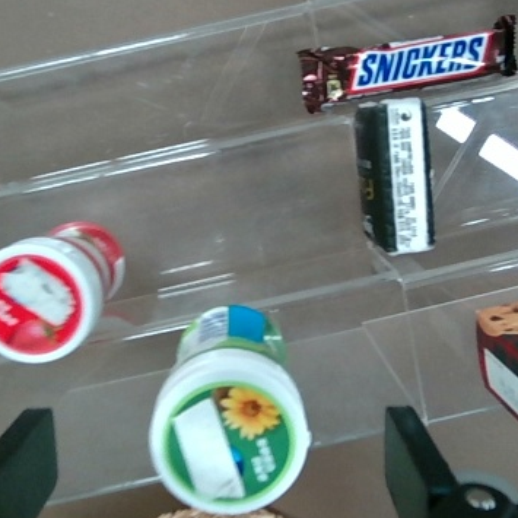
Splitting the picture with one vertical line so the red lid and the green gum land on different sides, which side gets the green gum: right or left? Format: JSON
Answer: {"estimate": "right"}
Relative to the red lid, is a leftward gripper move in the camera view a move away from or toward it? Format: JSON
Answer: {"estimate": "toward"}
